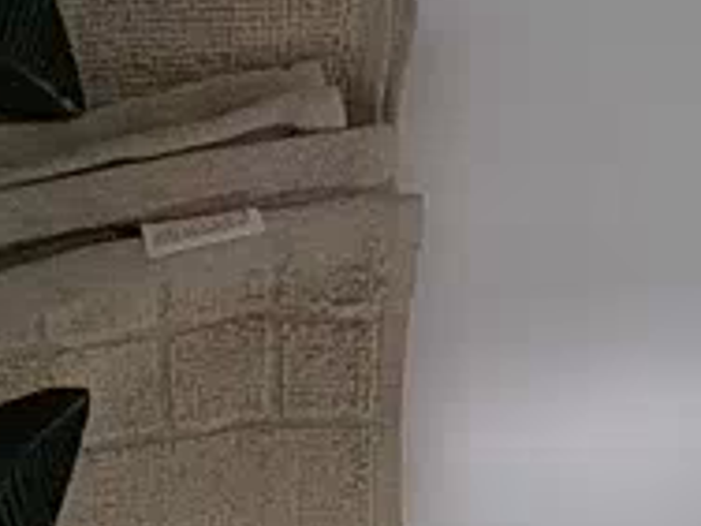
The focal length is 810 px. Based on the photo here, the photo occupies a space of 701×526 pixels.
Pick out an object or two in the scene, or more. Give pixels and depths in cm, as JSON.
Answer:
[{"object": "small pale label", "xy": [203, 233], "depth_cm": 20.3}]

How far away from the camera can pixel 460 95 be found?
237 mm

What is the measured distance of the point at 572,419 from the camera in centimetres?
29.0

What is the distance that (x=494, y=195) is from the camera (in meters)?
0.252

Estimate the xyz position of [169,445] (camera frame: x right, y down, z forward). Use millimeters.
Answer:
(-51, 52, 233)

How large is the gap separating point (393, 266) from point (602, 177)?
0.081 metres

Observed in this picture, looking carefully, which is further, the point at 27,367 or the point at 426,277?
the point at 426,277

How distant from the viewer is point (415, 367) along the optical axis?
0.267 m

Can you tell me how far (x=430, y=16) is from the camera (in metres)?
0.228

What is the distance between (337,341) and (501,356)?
0.068 m

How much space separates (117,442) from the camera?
0.747 ft

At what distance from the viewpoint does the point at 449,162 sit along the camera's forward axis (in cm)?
24.4

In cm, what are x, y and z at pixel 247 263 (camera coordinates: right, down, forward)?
(-2.6, 0.0, 21.2)

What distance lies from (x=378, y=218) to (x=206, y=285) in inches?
1.91

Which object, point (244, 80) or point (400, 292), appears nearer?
point (244, 80)

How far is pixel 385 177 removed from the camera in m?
0.214

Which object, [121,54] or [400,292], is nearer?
[121,54]

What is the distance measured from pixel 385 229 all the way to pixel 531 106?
0.064 m
